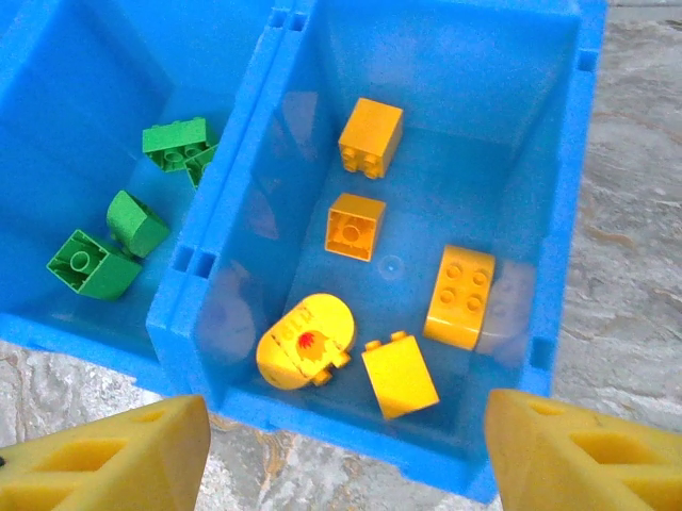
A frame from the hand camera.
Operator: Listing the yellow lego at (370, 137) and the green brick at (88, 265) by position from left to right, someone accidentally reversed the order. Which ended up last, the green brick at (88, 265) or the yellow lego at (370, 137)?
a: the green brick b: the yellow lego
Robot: a
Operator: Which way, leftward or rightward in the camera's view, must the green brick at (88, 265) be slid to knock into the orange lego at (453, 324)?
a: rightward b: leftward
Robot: a
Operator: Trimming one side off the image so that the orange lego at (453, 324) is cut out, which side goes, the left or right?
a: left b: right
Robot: b
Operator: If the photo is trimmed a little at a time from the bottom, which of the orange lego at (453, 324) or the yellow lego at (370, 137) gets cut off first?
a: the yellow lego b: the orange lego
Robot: b
